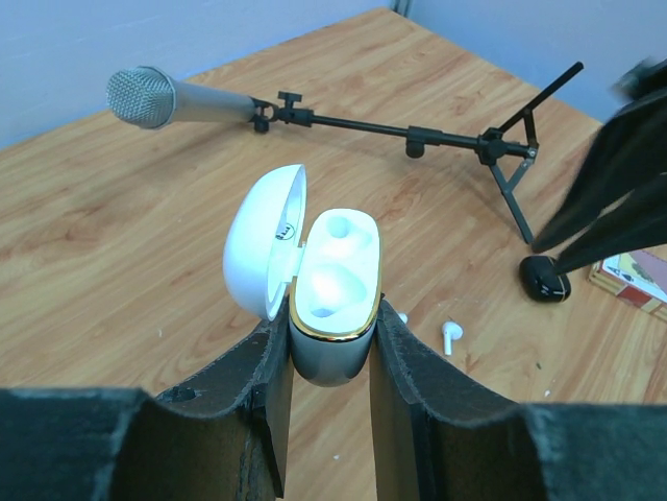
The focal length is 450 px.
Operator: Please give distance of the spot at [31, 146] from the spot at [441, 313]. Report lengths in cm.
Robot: I'd say 46.9 cm.
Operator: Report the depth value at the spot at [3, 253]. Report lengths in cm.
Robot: Roughly 40.3 cm.
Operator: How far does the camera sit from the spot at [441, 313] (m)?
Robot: Roughly 0.427 m from the viewpoint.
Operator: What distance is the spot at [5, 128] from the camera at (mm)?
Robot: I'd say 476 mm.
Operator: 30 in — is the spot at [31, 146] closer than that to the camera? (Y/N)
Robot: Y
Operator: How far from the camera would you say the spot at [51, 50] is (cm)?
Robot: The camera is 46.7 cm from the spot at [51, 50].
